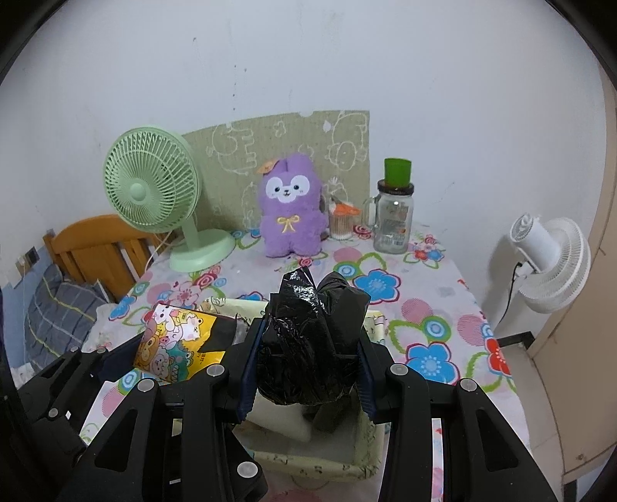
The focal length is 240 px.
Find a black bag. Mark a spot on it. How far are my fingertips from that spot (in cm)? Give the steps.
Where the fingertips would meet: pixel (308, 330), depth ≈ 12.9 cm
Black bag: pixel (311, 348), depth ≈ 8.5 cm
Ahead = object depth - fingertip depth = 8.5 - 12.9 = -4.4 cm
Right of the fingertips ≈ 0.0 cm
Down from the fingertips ≈ -0.5 cm
Distance = √(ahead² + right² + down²) = √((-4.4)² + 0.0² + (-0.5)²) = 4.4 cm
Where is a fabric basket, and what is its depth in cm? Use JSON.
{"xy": [309, 460], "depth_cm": 11.4}
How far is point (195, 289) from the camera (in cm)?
41.9
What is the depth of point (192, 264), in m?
0.470
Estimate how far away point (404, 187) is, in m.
0.384
